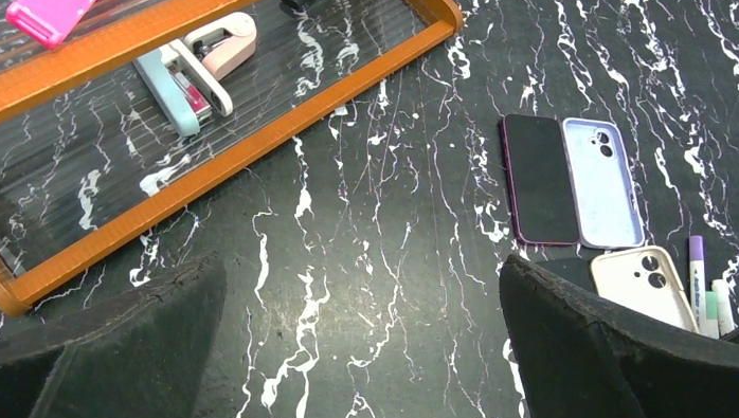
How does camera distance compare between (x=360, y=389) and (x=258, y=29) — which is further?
(x=258, y=29)

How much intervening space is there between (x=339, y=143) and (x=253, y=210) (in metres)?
0.107

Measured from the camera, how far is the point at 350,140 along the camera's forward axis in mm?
451

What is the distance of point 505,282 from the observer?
0.144 m

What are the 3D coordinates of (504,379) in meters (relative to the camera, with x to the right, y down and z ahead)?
(0.120, 0.151, 0.404)

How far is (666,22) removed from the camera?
2.088ft

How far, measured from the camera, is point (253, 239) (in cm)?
39.4

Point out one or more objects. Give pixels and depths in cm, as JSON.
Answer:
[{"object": "beige case", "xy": [643, 285], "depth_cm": 47.3}]

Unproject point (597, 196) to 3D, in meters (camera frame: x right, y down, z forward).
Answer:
(0.248, -0.014, 0.496)

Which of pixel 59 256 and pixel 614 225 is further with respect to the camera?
pixel 614 225

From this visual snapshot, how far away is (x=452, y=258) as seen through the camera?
0.433m

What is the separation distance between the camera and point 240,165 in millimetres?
393

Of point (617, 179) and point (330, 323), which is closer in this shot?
point (330, 323)

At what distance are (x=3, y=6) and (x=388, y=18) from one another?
0.362 meters

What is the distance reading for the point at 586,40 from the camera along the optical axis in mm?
584

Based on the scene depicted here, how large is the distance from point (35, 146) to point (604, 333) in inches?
17.10

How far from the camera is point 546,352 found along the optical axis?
0.363 ft

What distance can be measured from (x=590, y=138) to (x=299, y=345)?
15.55 inches
